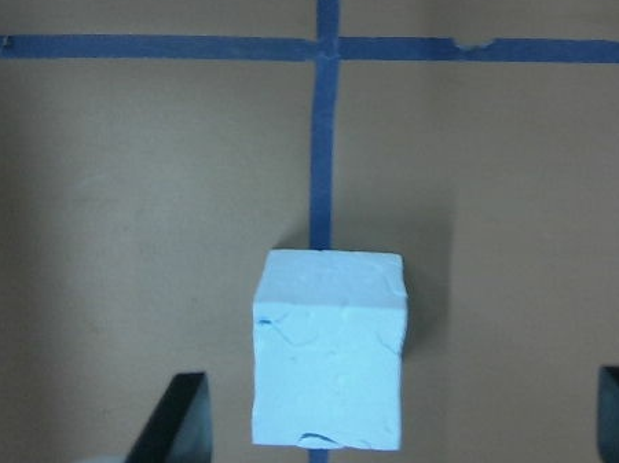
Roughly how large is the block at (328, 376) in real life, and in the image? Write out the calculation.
Actual size ~ 8.2 cm
Edges: (327, 448), (331, 251)
Size in the image = sqrt((331 - 327)**2 + (448 - 251)**2) = 197 px
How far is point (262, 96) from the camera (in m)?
0.280
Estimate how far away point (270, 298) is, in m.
0.244
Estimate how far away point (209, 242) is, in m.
0.296
